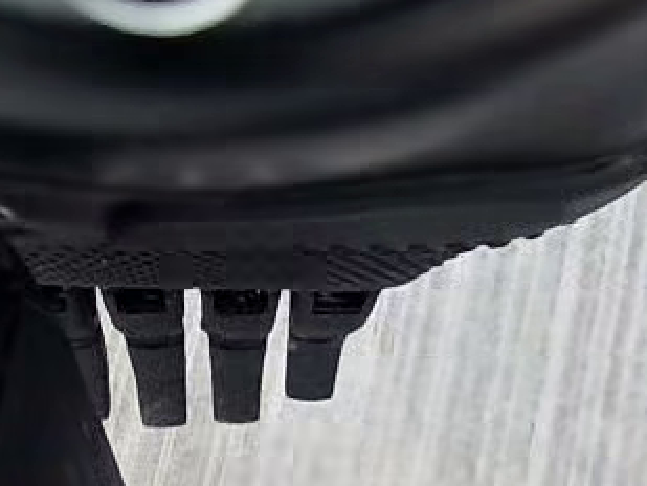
**What distance separates the spot at (566, 436) from the camera in m? Answer in JSON.**
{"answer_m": 0.573}

**What distance separates the spot at (574, 114) from the camera in m? Answer in JSON.**
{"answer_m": 0.077}

**What distance separates the spot at (279, 145) from the camera in m? Answer in JSON.**
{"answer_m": 0.068}

**What distance separates the spot at (95, 271) from the camera in m? Answer in JSON.**
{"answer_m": 0.080}

**What distance separates the spot at (241, 235) from the camera in m? Answer in JSON.**
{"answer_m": 0.080}

**What distance separates the spot at (225, 357) from the camera in m? Answer in JSON.**
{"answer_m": 0.149}

**Is the spot at (239, 225) in excess of 0.1 metres from the lens? Answer in JSON.**
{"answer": false}

**How far is the spot at (239, 225) located from the spot at (566, 436) in m? Answer in JSON.**
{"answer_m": 0.570}

